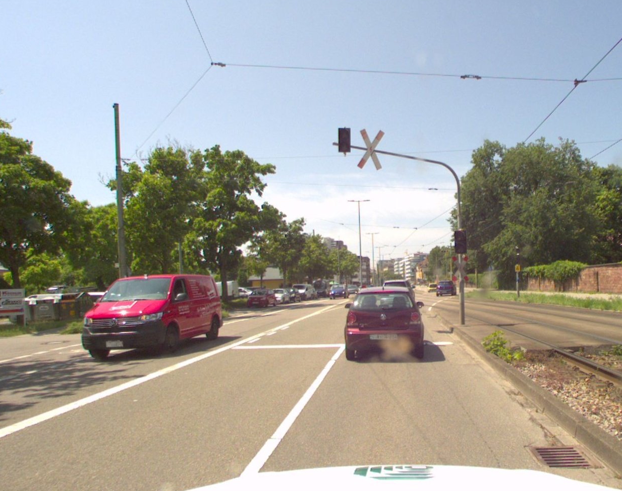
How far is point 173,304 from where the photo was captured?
12.6 meters

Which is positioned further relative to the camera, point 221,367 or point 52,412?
point 221,367

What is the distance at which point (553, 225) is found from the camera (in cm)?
4815

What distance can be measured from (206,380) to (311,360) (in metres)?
2.49

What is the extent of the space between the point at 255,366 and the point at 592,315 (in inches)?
509

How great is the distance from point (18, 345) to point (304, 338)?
34.1ft

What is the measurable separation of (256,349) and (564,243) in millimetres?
50623

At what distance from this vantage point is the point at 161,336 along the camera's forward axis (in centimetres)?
1215

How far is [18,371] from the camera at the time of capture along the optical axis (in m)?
11.2

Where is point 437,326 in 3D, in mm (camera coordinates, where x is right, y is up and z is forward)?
(4426, -2742, 16213)

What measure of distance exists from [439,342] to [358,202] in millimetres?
39965

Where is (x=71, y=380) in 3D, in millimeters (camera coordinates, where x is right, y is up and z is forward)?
(-4025, -2339, 9064)

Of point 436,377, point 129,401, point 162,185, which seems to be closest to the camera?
point 129,401

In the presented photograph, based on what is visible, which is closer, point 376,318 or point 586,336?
point 376,318

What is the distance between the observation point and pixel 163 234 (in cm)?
2645

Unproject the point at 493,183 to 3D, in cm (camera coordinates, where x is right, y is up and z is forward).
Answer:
(2314, 778, 5923)

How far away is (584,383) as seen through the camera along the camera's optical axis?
21.5 ft

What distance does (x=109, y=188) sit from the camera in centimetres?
2882

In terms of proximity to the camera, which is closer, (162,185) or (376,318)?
(376,318)

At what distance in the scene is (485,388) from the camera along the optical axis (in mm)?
6513

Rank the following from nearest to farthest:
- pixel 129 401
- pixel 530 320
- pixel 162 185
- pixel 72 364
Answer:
1. pixel 129 401
2. pixel 72 364
3. pixel 530 320
4. pixel 162 185

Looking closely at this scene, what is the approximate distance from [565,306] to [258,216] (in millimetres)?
26041

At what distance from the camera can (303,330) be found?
664 inches
